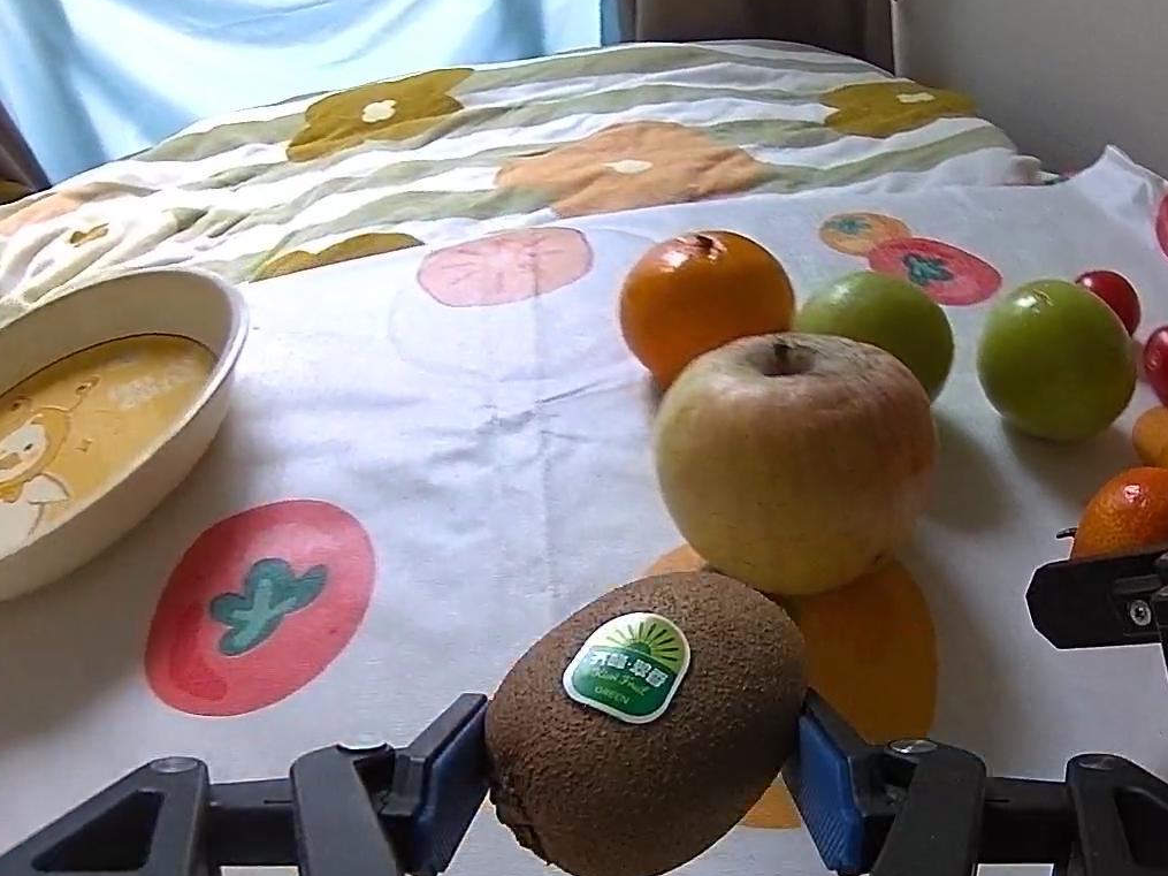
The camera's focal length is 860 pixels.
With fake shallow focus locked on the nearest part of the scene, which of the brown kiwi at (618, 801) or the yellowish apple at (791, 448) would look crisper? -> the brown kiwi
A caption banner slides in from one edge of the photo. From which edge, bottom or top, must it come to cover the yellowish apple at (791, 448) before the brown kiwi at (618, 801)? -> top
